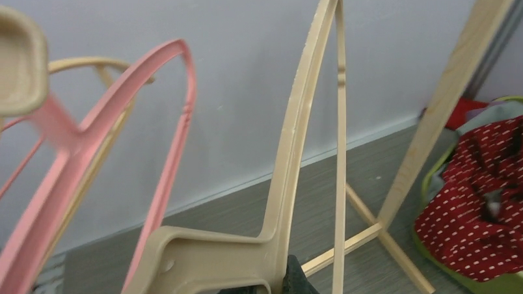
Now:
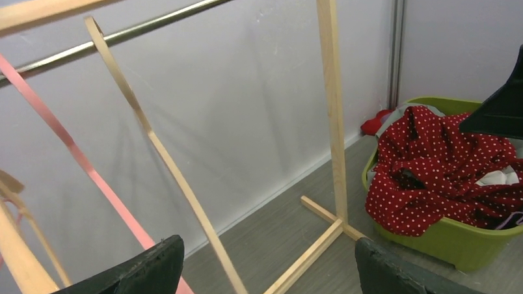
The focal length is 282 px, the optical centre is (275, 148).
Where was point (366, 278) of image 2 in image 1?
on the gripper
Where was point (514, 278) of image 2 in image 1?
out of view
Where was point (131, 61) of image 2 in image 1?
out of view
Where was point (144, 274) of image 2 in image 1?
on the gripper
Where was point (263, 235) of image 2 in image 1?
hidden
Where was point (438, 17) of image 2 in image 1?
out of view
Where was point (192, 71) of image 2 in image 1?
out of view
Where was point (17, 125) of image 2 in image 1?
out of view
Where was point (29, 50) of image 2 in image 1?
out of view
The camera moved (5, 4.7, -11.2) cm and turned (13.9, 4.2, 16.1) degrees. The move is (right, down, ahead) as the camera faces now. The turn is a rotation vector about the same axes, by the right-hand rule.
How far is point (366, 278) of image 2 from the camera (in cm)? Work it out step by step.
In image 1: it moves with the camera, so can't triangulate
Depth ≈ 9.6 cm
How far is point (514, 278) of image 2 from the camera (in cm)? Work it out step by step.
In image 1: out of view, so can't triangulate
Depth ≈ 49.7 cm
